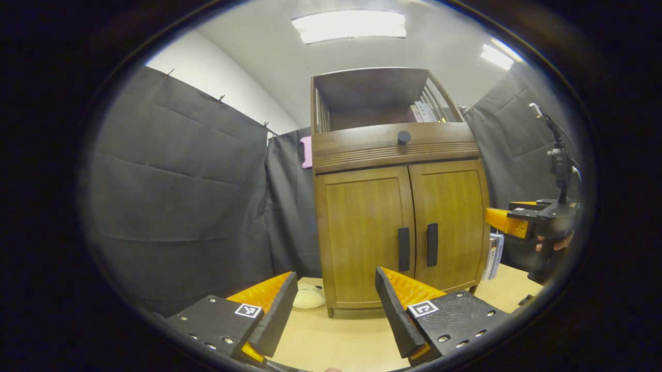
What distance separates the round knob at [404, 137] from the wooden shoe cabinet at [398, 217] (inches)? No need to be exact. 9 inches
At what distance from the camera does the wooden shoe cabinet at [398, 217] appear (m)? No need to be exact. 0.37 meters
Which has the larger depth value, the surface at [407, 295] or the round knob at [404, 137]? The round knob at [404, 137]
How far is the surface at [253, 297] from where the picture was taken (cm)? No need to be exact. 8 centimeters
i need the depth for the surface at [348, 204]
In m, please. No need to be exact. 0.39 meters
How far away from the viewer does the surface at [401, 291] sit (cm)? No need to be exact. 9 centimeters
